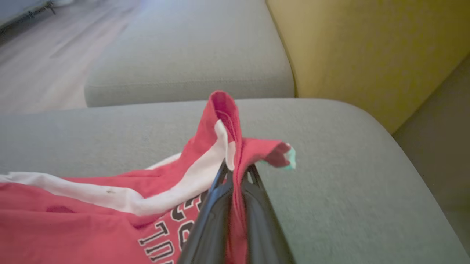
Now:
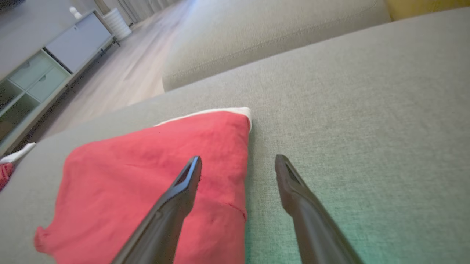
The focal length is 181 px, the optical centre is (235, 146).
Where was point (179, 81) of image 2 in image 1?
[101, 95]
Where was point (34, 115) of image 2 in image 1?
out of view
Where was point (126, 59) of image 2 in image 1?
[60, 33]
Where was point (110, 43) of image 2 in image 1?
[43, 6]
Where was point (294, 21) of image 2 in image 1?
[218, 70]
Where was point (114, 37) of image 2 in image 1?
[50, 2]
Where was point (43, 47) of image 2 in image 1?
out of view
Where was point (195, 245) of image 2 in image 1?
out of view
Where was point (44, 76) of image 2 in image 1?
out of view
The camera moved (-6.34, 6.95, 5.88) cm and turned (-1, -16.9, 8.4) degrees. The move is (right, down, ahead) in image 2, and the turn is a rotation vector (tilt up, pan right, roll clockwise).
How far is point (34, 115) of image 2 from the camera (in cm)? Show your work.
Match in image 1: out of view, so can't triangulate
Depth by eye ≈ 154.1 cm
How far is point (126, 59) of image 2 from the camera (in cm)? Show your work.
Match in image 1: (60, 33)
Lens distortion: too large to triangulate
Depth by eye ≈ 197.8 cm
